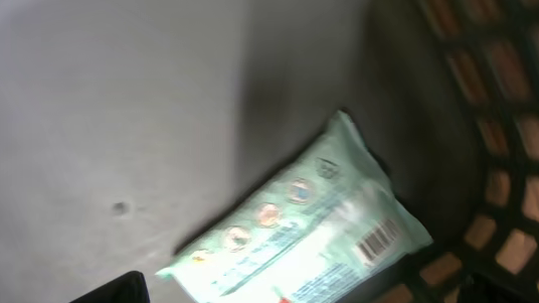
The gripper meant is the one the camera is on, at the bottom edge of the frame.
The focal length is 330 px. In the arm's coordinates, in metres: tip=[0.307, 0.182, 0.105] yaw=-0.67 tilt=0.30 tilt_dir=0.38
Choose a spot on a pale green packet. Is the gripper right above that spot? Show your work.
Pale green packet: pixel (322, 230)
Where the gripper would land: (278, 220)
Error right in the picture ≈ 0.021 m
Error up in the picture ≈ -0.005 m
Picture right, in the arm's axes = (cos(yaw), sin(yaw)) = (cos(-0.67), sin(-0.67)) = (0.784, -0.621)
Picture up, in the arm's axes = (-sin(yaw), cos(yaw)) = (0.621, 0.784)
Move = error right × picture right + error up × picture up = 0.021 × (0.784, -0.621) + (-0.005) × (0.621, 0.784) = (0.013, -0.017) m
Goal = tip + move = (0.307, 0.182) + (0.013, -0.017) = (0.320, 0.165) m
Distance to move = √(0.013² + (-0.017)²) = 0.021 m
Lined up (within 0.02 m)? 0.021 ≥ 0.02, so no
